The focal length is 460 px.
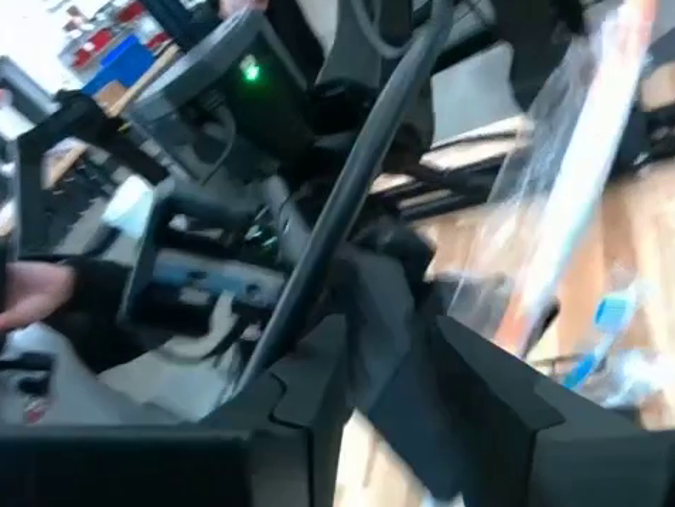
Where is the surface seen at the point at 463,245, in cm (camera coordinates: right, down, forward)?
(16.6, -1.0, 60.1)

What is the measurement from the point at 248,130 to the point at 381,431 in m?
0.14

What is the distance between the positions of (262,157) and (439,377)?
0.510ft

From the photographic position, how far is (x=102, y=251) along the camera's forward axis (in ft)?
10.67

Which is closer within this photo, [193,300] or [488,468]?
[488,468]

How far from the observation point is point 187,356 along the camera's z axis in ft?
0.55

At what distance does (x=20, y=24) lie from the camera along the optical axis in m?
3.52

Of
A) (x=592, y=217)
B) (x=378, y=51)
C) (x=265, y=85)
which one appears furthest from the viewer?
(x=592, y=217)

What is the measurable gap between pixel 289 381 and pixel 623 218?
523 millimetres

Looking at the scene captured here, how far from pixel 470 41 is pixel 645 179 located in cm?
49.2

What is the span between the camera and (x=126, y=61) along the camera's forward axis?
3330mm

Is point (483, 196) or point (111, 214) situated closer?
point (483, 196)

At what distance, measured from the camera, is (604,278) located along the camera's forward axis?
1.487 ft

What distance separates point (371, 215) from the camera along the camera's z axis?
0.20 metres

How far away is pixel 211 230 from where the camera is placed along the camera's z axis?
161 mm

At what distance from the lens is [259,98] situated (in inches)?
8.20

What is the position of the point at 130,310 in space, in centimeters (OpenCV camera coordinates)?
(-7.0, 1.9, 15.6)

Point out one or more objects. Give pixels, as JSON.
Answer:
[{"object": "wrapped toothbrush", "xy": [572, 156]}]
